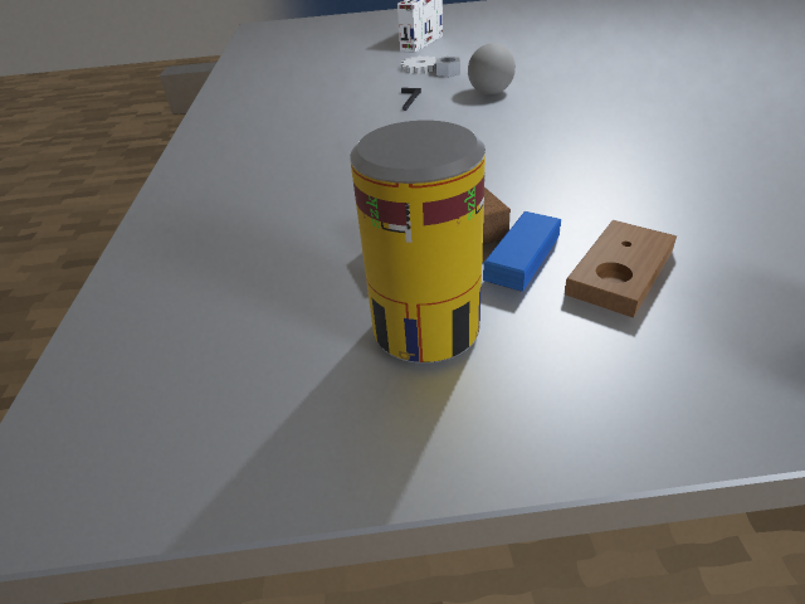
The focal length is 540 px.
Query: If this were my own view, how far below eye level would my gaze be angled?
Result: 39°
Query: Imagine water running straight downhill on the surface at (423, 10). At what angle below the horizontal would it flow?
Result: 90°
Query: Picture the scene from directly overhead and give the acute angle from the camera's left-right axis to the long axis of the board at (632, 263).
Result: 54°
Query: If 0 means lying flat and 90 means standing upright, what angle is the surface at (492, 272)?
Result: 89°
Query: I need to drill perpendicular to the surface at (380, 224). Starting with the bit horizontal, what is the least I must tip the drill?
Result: 0°
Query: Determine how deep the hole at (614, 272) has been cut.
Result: 0.7 centimeters
